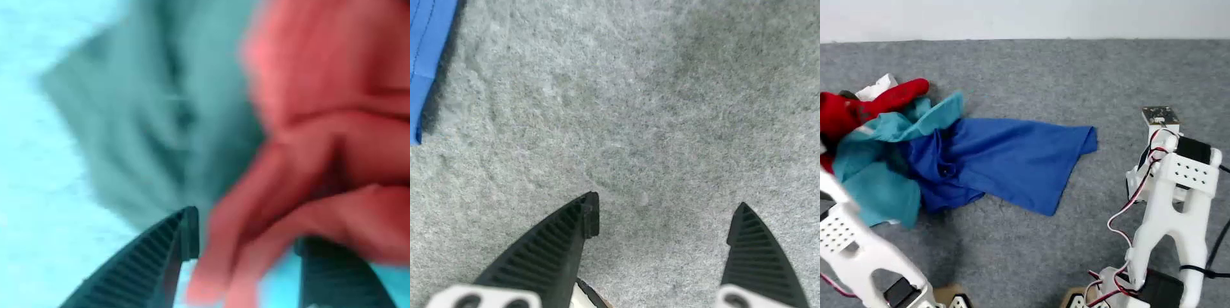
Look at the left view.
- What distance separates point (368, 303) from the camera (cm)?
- 8.1 centimetres
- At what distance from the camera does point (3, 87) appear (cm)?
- 19.2 centimetres
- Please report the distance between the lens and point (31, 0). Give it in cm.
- 18.4 centimetres
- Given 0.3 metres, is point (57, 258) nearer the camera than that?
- yes
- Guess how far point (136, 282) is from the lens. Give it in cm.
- 9.2 centimetres
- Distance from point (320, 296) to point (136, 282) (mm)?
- 48 millimetres
